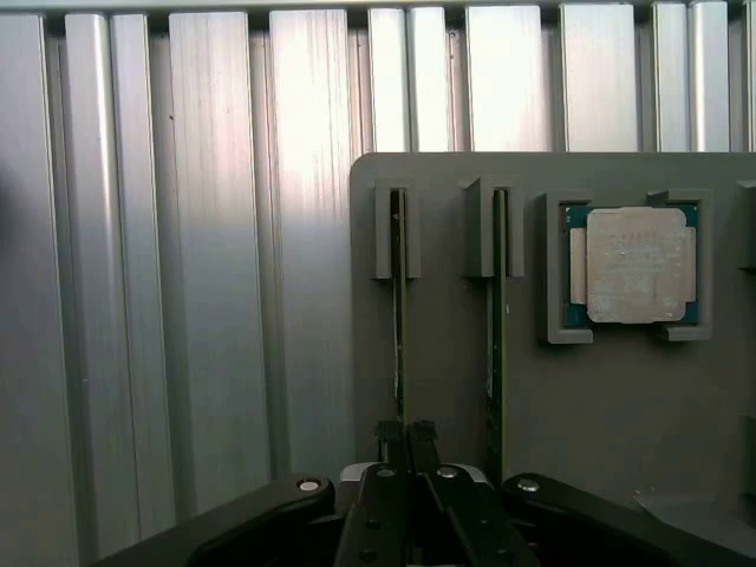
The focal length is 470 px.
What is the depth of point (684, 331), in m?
0.175
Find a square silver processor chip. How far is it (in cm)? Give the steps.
Pixel: (639, 247)
Edge pixels: (640, 207), (640, 323)
Size in the image = 323 - 207 = 116 px
True size: about 4.3 cm
Distance = focal length * true size / size in the image = 470 * 4.3 / 116 = 17.4 cm
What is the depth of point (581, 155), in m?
0.186
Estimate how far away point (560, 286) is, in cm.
17.4
